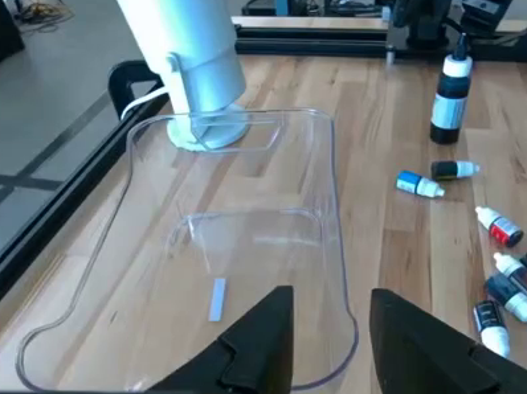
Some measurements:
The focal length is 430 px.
How far must the end effector move forward until its tips are level with the bottles at (x=510, y=270)?
Options: 0.355 metres | 0.222 metres
0.222 metres
Should you shift left or right to be lined up with the bottles at (x=510, y=270)?
Options: right | left
right
